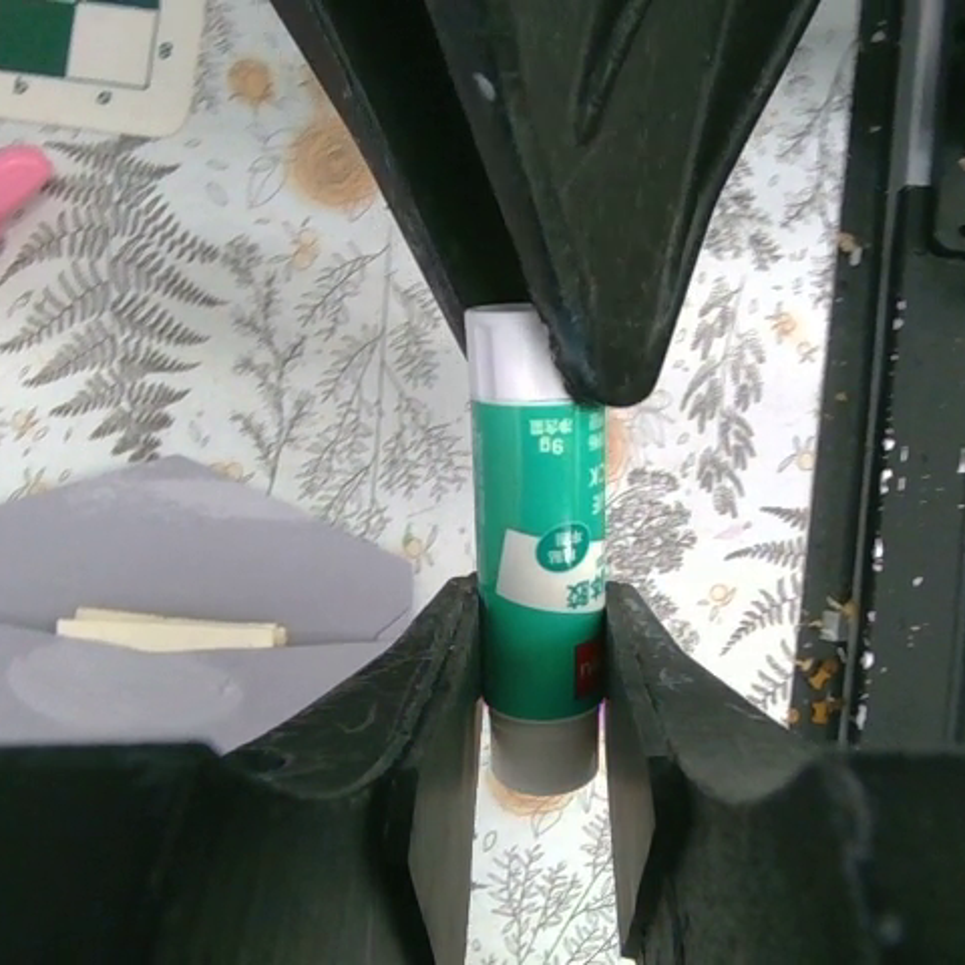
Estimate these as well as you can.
longest extent of the green-and-white glue stick - 7.3 centimetres.
width of the green-and-white glue stick - 1.8 centimetres.
the small white cap at 543,758 depth - 13.0 centimetres.
